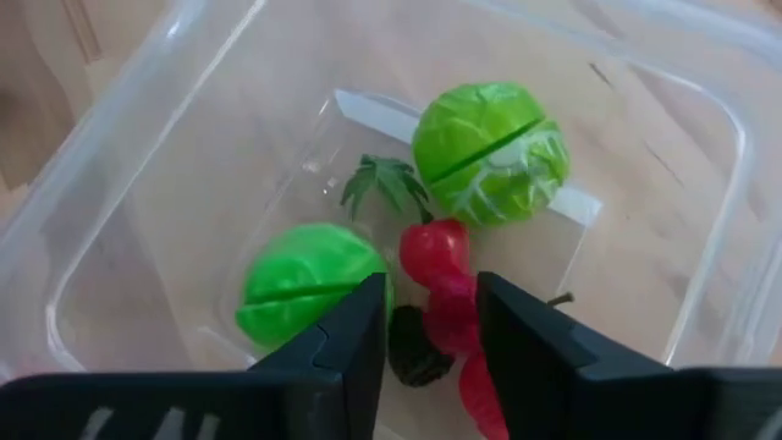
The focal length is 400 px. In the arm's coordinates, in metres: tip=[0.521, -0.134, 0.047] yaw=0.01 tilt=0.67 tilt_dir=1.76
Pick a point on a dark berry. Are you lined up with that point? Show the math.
Dark berry: pixel (416, 350)
Going straight down, the gripper lands at: (438, 295)
Offset right in the picture: about -0.008 m
Offset up in the picture: about -0.017 m
Picture right, in the arm's axes = (cos(yaw), sin(yaw)) = (cos(0.01), sin(0.01)) = (1.000, 0.010)
Picture up, in the arm's axes = (-sin(yaw), cos(yaw)) = (-0.010, 1.000)
Move = offset right * picture right + offset up * picture up = -0.008 * (1.000, 0.010) + (-0.017) * (-0.010, 1.000) = (-0.008, -0.017) m
Goal = tip + move = (0.521, -0.134) + (-0.008, -0.017) = (0.513, -0.151) m
Distance to move = sqrt((-0.008)^2 + (-0.017)^2) = 0.019 m
Lined up (within 0.02 m)? 0.019 < 0.02, so yes
